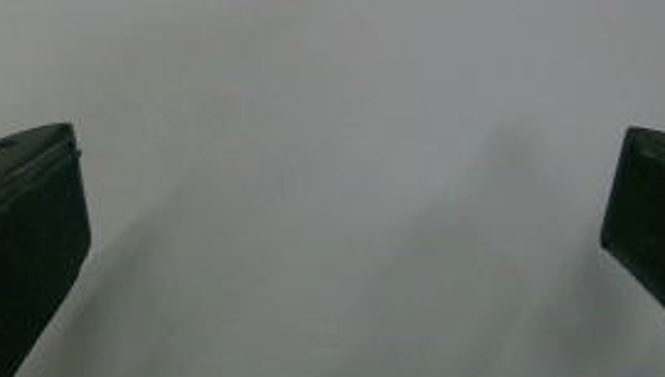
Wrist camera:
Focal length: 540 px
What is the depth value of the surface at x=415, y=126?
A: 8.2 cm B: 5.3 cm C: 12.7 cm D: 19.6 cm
C
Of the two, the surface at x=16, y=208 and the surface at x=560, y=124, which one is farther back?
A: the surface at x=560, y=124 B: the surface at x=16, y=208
A
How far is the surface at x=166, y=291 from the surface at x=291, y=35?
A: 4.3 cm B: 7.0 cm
B
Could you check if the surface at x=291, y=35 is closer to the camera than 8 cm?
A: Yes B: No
B
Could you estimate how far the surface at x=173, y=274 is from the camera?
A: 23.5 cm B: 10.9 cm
B
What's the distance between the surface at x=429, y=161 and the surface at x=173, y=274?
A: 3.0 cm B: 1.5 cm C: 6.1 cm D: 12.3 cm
C
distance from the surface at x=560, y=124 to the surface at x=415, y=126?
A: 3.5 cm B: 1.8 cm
A
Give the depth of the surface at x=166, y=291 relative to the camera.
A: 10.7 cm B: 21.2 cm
A
